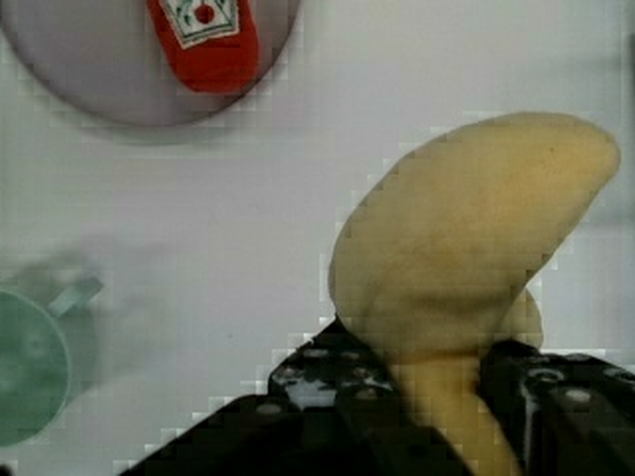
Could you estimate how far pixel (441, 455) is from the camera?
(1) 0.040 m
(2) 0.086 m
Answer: 2
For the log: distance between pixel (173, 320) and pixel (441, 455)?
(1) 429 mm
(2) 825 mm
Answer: 1
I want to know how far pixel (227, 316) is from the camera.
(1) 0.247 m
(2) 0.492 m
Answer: 2
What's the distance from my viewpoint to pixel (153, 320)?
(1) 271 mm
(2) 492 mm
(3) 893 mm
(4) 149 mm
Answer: 2
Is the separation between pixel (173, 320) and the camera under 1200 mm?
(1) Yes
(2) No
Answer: 1
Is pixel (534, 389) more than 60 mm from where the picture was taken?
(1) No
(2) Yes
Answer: 2
